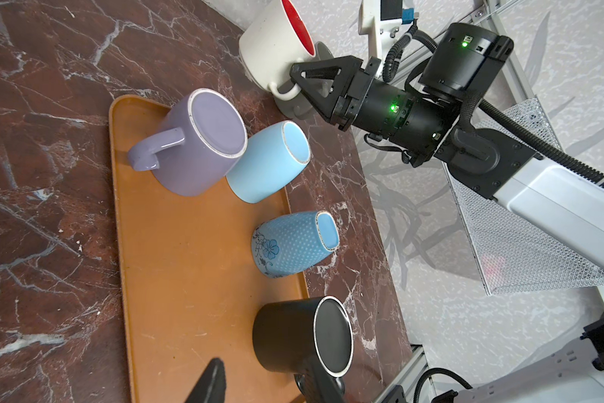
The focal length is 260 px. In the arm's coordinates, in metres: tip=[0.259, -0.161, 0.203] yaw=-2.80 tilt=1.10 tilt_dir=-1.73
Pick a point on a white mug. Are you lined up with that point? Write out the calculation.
White mug: pixel (274, 43)
Spot straight below the gripper: (110, 363)
Error right in the image: about 0.082 m
Error up in the image: about 0.346 m
Image right, in the arm's axes = (cos(yaw), sin(yaw)) = (cos(-2.80), sin(-2.80)) = (-0.942, -0.335)
Image up, in the arm's axes = (-sin(yaw), cos(yaw)) = (0.335, -0.942)
Move = error right * image right + error up * image up = 0.082 * (-0.942, -0.335) + 0.346 * (0.335, -0.942) = (0.039, -0.353) m
Target = tip + move = (0.259, -0.161) + (0.039, -0.353) = (0.298, -0.514) m
Length of the move = sqrt(0.039^2 + (-0.353)^2) = 0.355 m
Lined up (within 0.02 m)? 0.355 >= 0.02, so no
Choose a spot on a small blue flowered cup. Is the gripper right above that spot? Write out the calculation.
Small blue flowered cup: pixel (292, 242)
Spot straight below the gripper: (110, 363)
Error right in the image: about 0.161 m
Error up in the image: about 0.125 m
Image right, in the arm's axes = (cos(yaw), sin(yaw)) = (cos(-2.80), sin(-2.80)) = (-0.942, -0.335)
Image up, in the arm's axes = (-sin(yaw), cos(yaw)) = (0.335, -0.942)
Move = error right * image right + error up * image up = 0.161 * (-0.942, -0.335) + 0.125 * (0.335, -0.942) = (-0.110, -0.172) m
Target = tip + move = (0.259, -0.161) + (-0.110, -0.172) = (0.149, -0.333) m
Length of the move = sqrt((-0.110)^2 + (-0.172)^2) = 0.204 m
Lined up (within 0.02 m)? 0.204 >= 0.02, so no
